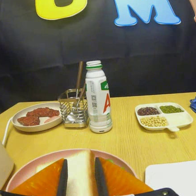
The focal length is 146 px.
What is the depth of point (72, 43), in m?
0.678
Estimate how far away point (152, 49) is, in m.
0.618
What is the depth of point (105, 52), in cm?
67.1
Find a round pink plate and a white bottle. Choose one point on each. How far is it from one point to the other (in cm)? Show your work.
Round pink plate: pixel (27, 172), depth ≈ 22.9 cm
White bottle: pixel (98, 97), depth ≈ 36.2 cm
Difference across the image ≈ 21.8 cm
Depth difference = 36.2 - 22.9 = 13.3 cm
Distance = sqrt(difference across the image^2 + depth difference^2) = sqrt(21.8^2 + 13.3^2) = 25.5 cm
